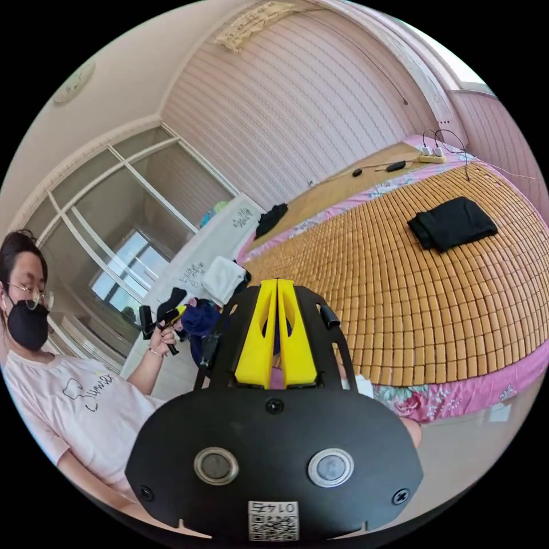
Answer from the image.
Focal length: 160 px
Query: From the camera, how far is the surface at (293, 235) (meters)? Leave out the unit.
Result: 1.06
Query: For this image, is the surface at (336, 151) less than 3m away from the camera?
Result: yep
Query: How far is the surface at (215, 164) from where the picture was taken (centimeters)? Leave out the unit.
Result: 169
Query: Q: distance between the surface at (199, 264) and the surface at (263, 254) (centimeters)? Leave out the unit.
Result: 66
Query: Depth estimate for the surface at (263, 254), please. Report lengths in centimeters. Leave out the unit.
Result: 120
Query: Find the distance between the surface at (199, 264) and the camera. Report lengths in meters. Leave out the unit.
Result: 1.41
